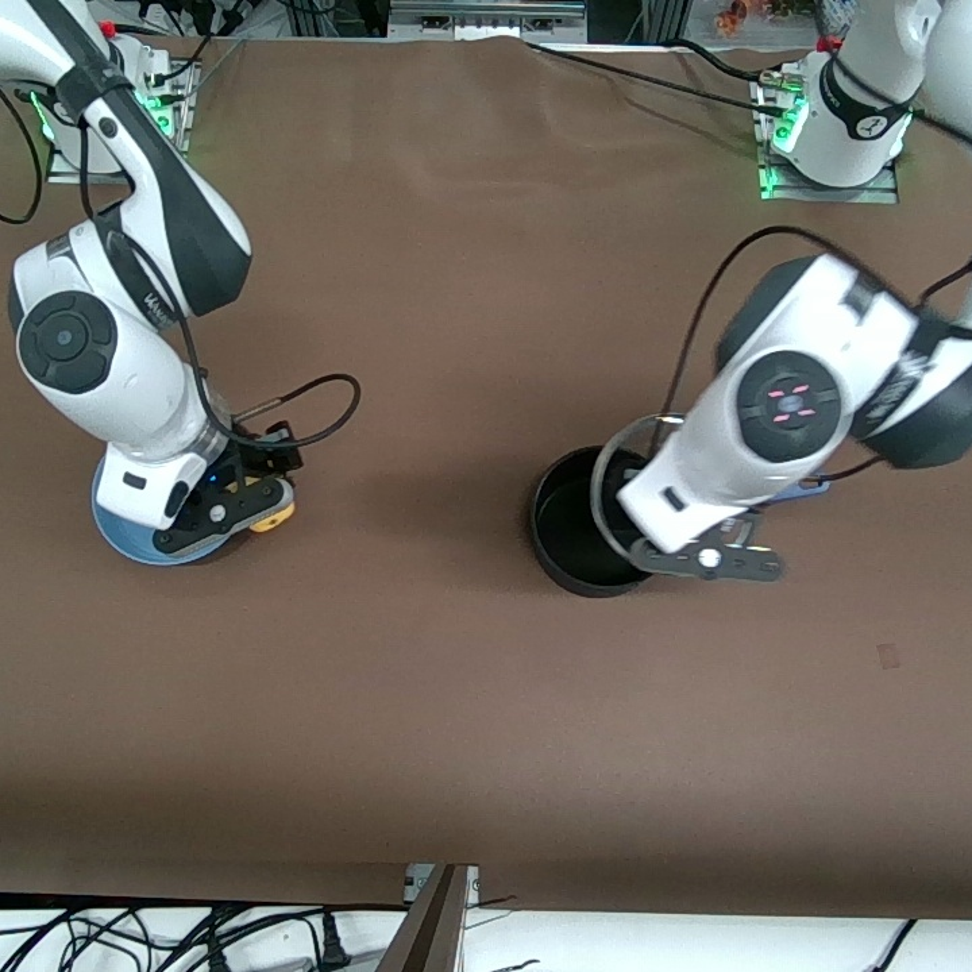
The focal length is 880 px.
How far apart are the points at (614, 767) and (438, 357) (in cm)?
55.7
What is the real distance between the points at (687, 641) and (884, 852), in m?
0.305
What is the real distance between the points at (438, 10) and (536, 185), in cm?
119.6
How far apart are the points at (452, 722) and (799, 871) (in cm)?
41.2
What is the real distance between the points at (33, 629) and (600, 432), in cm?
73.4
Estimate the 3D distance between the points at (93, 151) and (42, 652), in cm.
68.5
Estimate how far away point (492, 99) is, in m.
1.288
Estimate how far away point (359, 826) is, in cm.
97.9
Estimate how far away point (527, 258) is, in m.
1.211
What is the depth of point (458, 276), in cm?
120.5
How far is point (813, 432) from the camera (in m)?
0.534
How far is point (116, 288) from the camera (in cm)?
64.0
